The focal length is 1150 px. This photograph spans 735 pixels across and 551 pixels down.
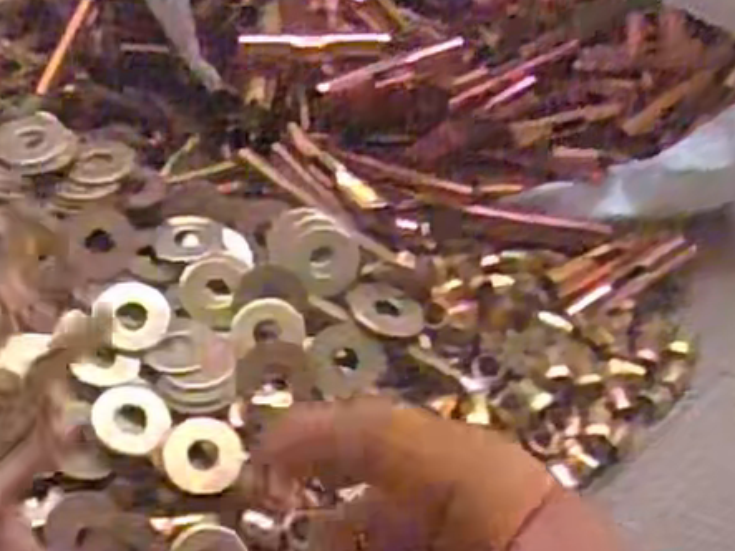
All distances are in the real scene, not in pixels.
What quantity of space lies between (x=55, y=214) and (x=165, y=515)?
0.302 ft

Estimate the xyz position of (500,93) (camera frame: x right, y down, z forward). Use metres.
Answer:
(0.042, -0.057, 0.368)

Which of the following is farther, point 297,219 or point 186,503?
point 297,219

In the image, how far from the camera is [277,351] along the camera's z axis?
12.59 inches

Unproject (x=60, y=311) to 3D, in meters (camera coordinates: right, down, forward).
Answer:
(-0.085, 0.010, 0.313)

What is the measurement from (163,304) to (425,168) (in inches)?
3.91

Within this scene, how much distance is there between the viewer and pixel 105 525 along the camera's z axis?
29.0 cm

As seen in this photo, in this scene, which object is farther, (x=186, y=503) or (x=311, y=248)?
(x=311, y=248)

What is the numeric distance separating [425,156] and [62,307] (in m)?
0.125

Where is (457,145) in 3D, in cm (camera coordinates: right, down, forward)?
(2.8, -4.1, 36.9)

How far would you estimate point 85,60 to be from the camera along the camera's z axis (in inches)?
14.74

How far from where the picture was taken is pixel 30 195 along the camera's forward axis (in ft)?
1.064

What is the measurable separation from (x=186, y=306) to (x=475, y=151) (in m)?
0.109

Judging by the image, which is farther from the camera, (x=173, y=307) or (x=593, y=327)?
(x=593, y=327)

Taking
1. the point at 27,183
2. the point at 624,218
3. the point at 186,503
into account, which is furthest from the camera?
the point at 624,218

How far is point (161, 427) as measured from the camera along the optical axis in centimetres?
30.2

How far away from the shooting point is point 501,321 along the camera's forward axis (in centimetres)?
34.8

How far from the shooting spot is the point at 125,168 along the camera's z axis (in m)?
0.335

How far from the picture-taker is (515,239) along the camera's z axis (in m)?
0.374

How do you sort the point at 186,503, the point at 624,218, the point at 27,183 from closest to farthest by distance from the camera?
the point at 186,503 → the point at 27,183 → the point at 624,218

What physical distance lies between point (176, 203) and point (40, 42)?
7.8 centimetres

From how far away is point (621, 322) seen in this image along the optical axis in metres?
0.357

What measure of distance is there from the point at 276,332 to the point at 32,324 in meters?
0.067
